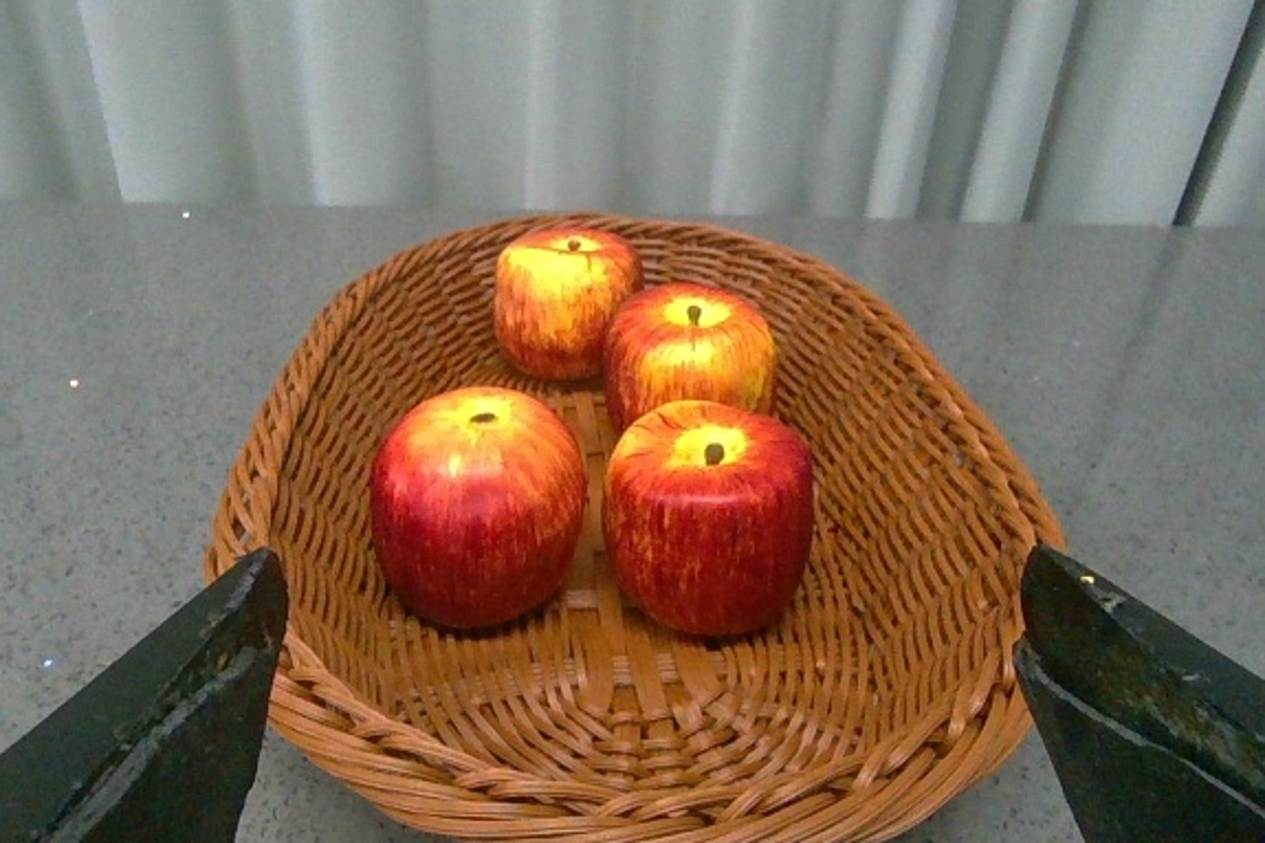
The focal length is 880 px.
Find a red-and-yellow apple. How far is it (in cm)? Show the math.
Location: (680, 342)
Endpoints: (604, 361), (772, 341)
Apparent span = √((772 − 604)² + (361 − 341)²) = 169 px
Real span ≈ 6.5 cm
Depth = focal length × real span ÷ apparent span = 880 × 6.5 ÷ 169 = 33.8 cm
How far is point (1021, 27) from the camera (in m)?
0.60
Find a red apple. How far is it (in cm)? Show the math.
Location: (564, 278)
Endpoints: (568, 230), (568, 379)
Apparent span = 379 − 230 = 149 px
Real span ≈ 6.9 cm
Depth = focal length × real span ÷ apparent span = 880 × 6.9 ÷ 149 = 40.8 cm
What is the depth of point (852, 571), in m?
0.30
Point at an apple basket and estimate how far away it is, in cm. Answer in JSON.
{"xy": [597, 749], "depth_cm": 23.8}
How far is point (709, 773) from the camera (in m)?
0.23
